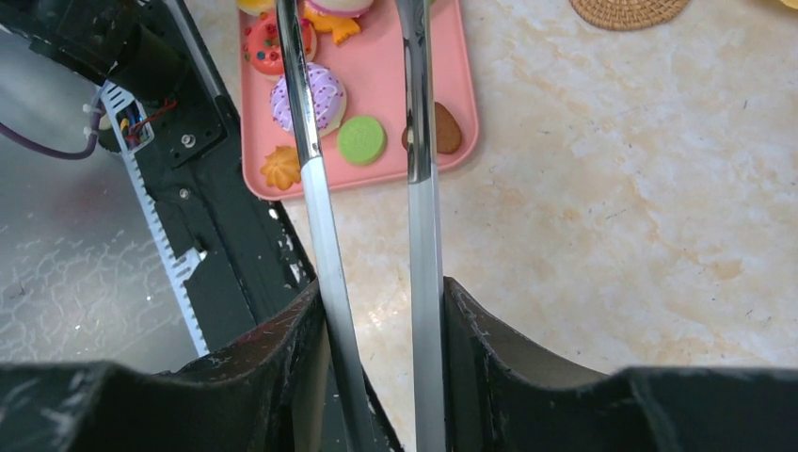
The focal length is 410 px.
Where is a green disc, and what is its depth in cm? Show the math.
Pixel: (361, 134)
Edges: (361, 116), (361, 165)
Size in the image = 165 − 116 = 49 px
Physical size ≈ 4.5 cm
Distance = focal length × physical size ÷ size in the image = 410 × 4.5 ÷ 49 = 37.7 cm
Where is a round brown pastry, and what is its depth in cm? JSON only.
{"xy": [447, 127], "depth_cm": 34.3}
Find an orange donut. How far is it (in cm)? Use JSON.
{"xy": [262, 47], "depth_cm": 37.5}
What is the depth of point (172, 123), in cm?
41.6
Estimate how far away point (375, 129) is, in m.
0.360
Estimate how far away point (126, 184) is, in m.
0.424
